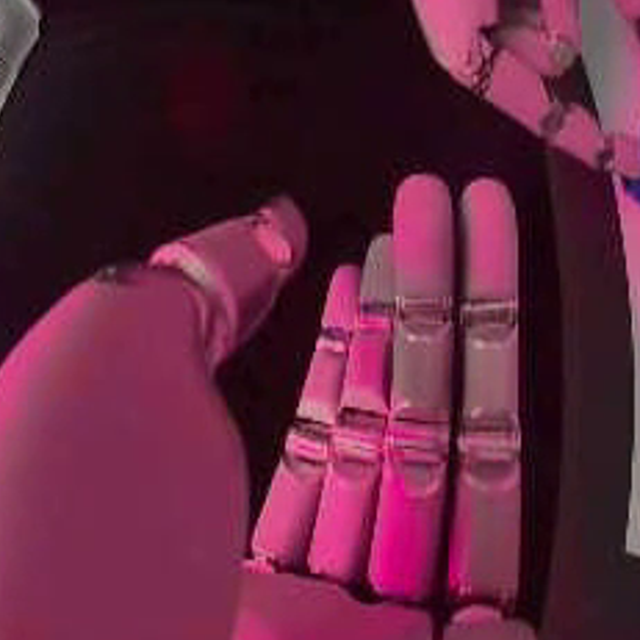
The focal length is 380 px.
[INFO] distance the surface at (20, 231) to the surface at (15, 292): 0.167 m
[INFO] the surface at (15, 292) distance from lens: 0.809 m
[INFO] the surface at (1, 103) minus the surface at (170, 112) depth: 0.197 m
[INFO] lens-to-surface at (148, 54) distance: 0.983 m
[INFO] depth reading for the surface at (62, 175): 0.898 m
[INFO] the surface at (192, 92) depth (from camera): 0.900 m
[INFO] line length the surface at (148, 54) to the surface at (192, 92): 0.270 m
